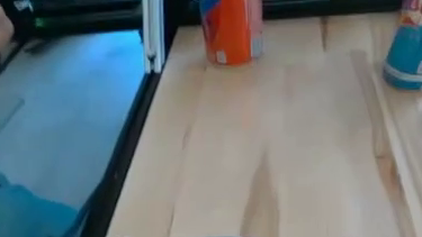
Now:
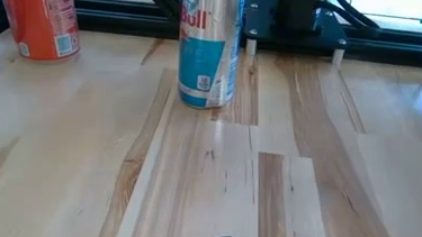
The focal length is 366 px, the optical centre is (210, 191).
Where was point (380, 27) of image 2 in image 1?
out of view
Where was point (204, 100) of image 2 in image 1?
[421, 83]
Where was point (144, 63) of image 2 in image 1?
[326, 49]
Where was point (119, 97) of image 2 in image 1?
[327, 90]
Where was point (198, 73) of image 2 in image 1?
[420, 58]
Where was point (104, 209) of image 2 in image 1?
[388, 209]
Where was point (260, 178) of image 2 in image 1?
out of view
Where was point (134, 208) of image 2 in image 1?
[414, 204]
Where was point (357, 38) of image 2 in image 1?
out of view
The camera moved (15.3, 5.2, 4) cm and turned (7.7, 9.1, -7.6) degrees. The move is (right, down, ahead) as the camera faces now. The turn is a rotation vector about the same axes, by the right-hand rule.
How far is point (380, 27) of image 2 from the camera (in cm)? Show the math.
In image 1: out of view, so can't triangulate
Estimated depth ≈ 46.3 cm
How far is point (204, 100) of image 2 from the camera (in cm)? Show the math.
In image 1: (421, 83)
Lens distortion: small
Without the rotation = (421, 83) rotated by (-7.7, -9.1, 7.6) degrees = (353, 163)
Shift in x = 353 - 204 = 149 px
Pixels from centre = 353 - 210 = 143 px
Depth = (focal length × move right - pixels from centre × move ahead) / shift = (366 × 15.3 - 143 × 4) / 149 = (5599.8 - 572) / 149 = 5027.8 / 149 = 33.7 cm
